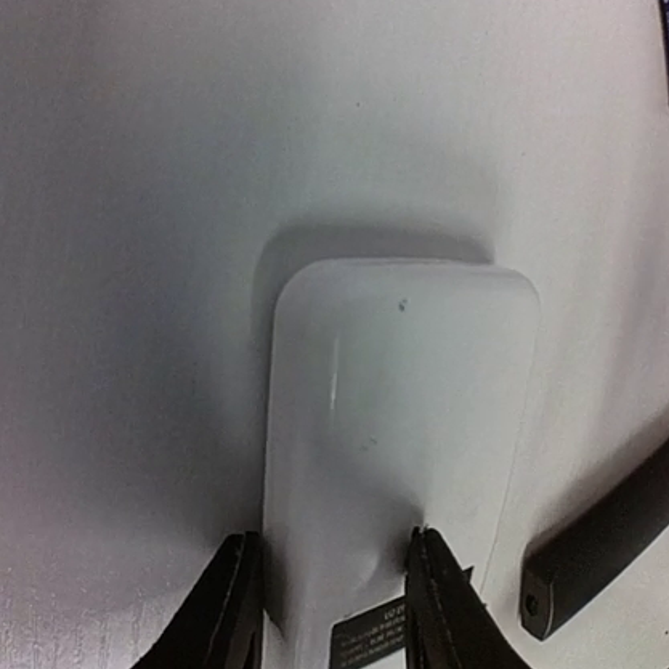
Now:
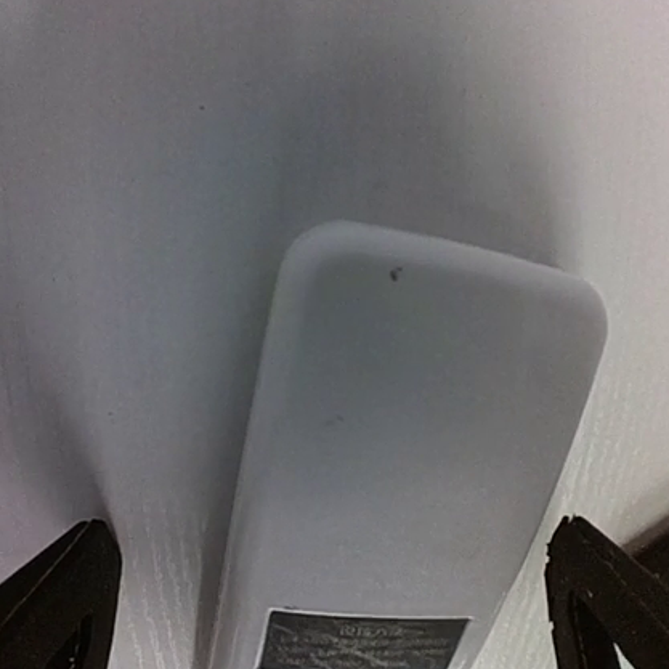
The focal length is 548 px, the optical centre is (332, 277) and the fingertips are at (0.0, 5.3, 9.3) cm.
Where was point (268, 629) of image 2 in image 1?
[332, 642]
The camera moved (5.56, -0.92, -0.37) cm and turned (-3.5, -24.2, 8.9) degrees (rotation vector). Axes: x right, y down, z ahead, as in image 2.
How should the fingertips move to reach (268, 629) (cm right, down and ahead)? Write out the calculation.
In image 1: (332, 642)
Lens distortion: large, but it has little effect on this depth
Without the rotation = (332, 642) rotated by (3.5, 24.2, -8.9) degrees = (634, 611)
Disparity in x = 634 - 268 = 366 px
Pixels from centre = 634 - 332 = 302 px
Depth = (focal length · move right - pixels from centre · move ahead) / disparity = (548 · 5.56 - 302 · (-0.37)) / 366 = (3046.88 - (-111.74)) / 366 = 3158.62 / 366 = 8.6 cm
Right of the camera ≈ -1.2 cm
Down from the camera ≈ 6.5 cm
Offset = (right, down, depth) - fingertips = (-1.2, 6.5, 8.6) - (0.0, 5.3, 9.3) = (-1.2, 1.2, -0.7) cm
Would closing now pinch that exact spot? yes
